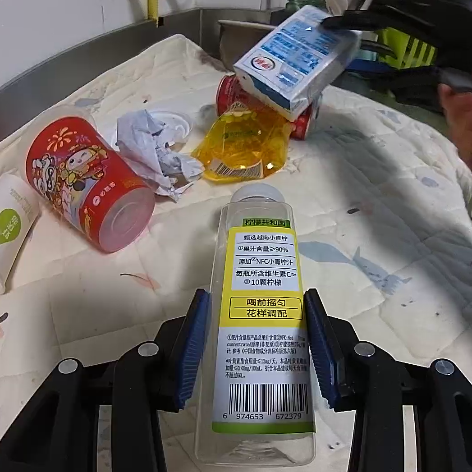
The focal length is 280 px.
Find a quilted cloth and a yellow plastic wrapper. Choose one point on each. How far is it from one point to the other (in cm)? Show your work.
Quilted cloth: at (390, 187), depth ≈ 27.1 cm
Yellow plastic wrapper: at (245, 151), depth ≈ 23.5 cm
Difference across the image ≈ 15.3 cm
Depth difference = 27.1 - 23.5 = 3.6 cm
Distance = sqrt(difference across the image^2 + depth difference^2) = sqrt(15.3^2 + 3.6^2) = 15.7 cm
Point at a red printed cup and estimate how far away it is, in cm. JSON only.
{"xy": [88, 187], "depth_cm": 15.7}
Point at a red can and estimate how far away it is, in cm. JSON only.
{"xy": [230, 92], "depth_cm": 27.6}
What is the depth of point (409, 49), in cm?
40.9
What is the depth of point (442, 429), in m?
0.04
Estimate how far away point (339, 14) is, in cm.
52.7
